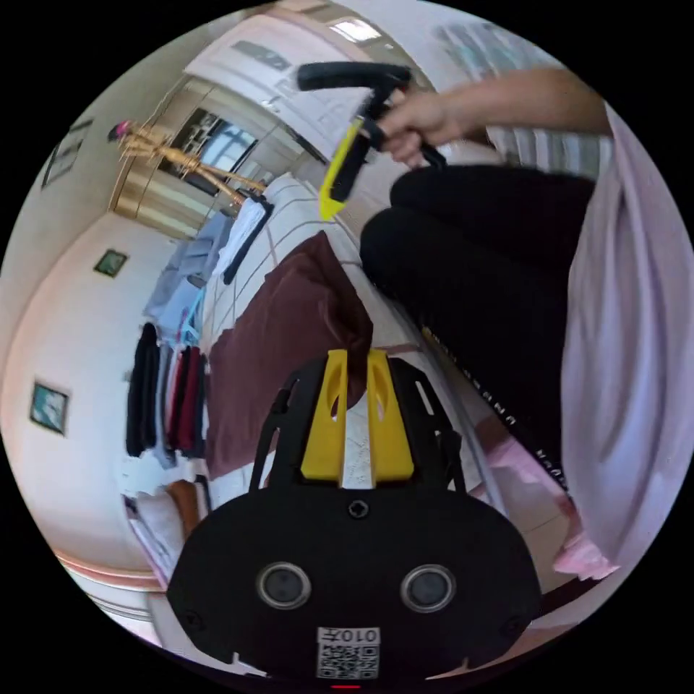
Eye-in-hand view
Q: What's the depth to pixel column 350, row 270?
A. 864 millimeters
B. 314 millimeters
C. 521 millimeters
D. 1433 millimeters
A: B.
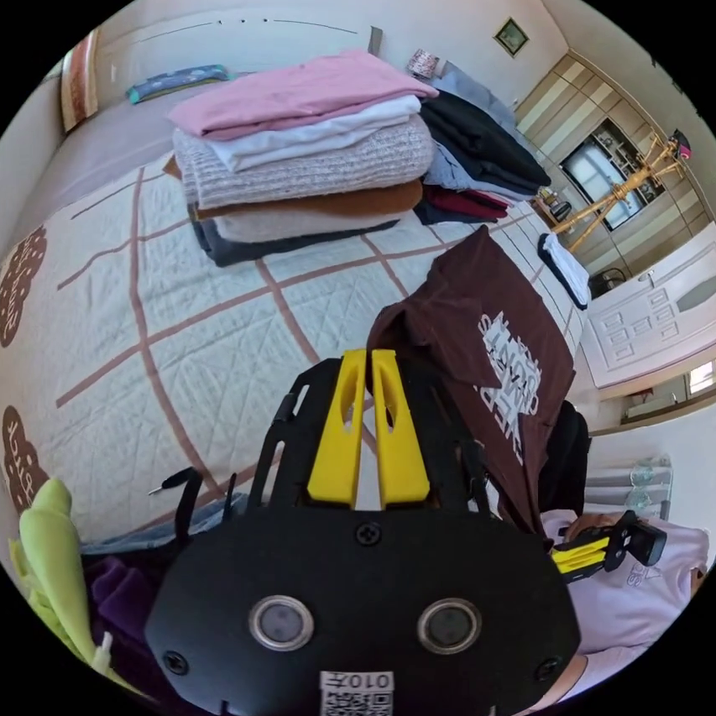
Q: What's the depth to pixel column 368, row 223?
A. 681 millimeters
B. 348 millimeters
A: B.
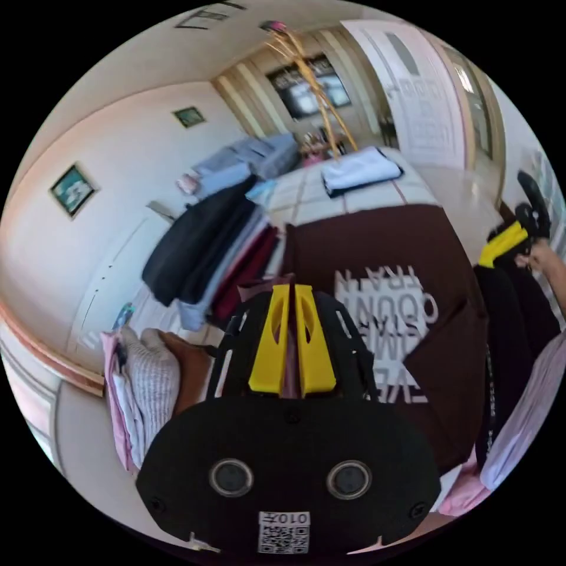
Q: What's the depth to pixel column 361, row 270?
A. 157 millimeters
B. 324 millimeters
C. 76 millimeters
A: B.
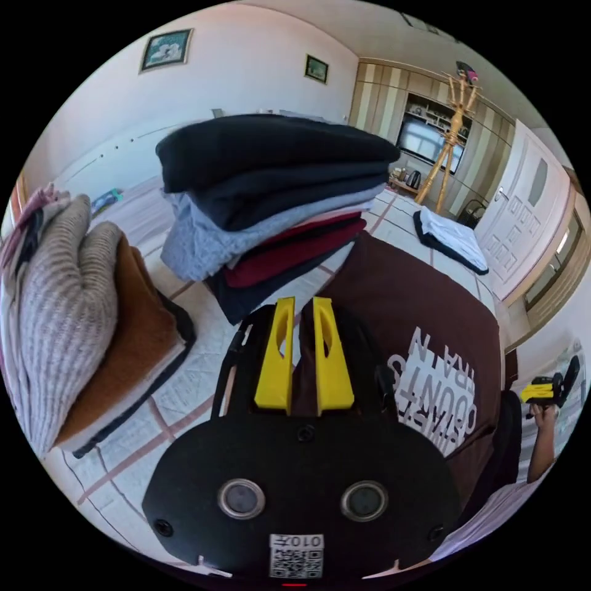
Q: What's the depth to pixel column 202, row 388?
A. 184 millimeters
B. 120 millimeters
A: A.
